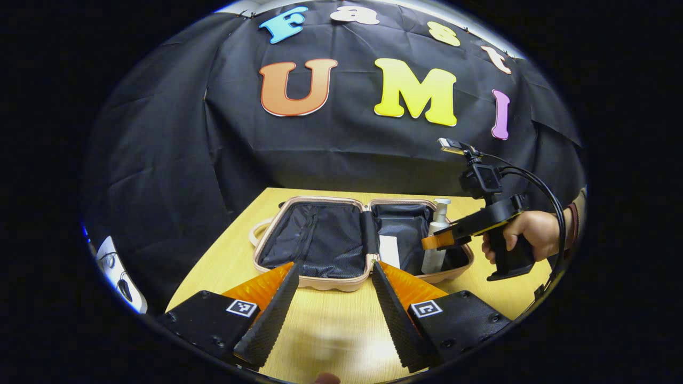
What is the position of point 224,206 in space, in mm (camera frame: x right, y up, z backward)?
(-504, -59, -609)

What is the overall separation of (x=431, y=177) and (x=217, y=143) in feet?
2.90

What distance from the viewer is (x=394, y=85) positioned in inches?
18.25

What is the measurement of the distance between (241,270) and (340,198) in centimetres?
33.3

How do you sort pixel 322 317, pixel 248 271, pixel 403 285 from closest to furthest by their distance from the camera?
pixel 403 285 < pixel 322 317 < pixel 248 271

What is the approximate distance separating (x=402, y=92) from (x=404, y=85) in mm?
36

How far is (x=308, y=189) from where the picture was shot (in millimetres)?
654

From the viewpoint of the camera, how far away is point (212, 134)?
486mm

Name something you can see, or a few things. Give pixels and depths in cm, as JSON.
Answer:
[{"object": "pale wooden table", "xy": [224, 272], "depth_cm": 25.4}, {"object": "small pink-trimmed suitcase", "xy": [320, 277], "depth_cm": 23.9}, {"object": "white pump bottle", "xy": [432, 262], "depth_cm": 26.8}]

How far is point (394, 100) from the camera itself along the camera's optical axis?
49.3 centimetres

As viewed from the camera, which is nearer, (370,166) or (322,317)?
(322,317)

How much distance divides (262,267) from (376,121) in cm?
57.8

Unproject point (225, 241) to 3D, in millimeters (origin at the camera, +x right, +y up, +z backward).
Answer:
(-288, -136, -337)

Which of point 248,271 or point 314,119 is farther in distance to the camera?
point 314,119

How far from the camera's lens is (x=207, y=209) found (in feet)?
1.75

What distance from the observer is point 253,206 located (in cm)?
51.2

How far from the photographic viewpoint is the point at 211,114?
45.2cm

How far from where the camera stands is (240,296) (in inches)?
2.88
